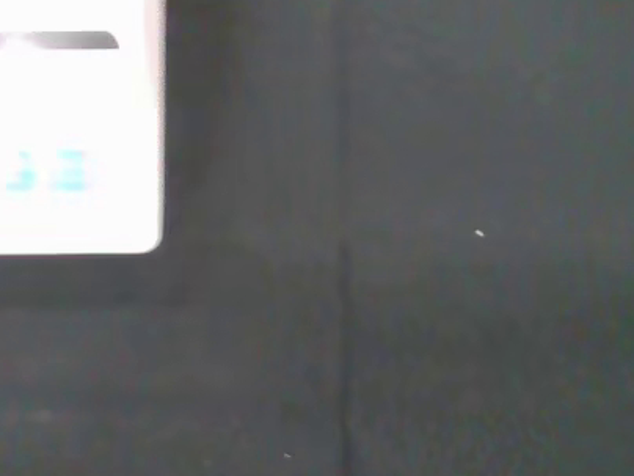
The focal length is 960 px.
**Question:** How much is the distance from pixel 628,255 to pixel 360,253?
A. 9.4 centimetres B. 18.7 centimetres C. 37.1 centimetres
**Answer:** A. 9.4 centimetres

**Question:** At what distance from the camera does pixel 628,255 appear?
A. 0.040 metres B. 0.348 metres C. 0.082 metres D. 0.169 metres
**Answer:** B. 0.348 metres

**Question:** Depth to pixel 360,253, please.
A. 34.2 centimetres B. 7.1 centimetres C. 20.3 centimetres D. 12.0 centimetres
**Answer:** A. 34.2 centimetres

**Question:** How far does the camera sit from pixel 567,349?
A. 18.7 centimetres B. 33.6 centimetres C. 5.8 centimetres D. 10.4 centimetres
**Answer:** B. 33.6 centimetres

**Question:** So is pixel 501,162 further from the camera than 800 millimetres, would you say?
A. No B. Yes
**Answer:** A. No

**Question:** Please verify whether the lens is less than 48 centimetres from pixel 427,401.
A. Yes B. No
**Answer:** A. Yes

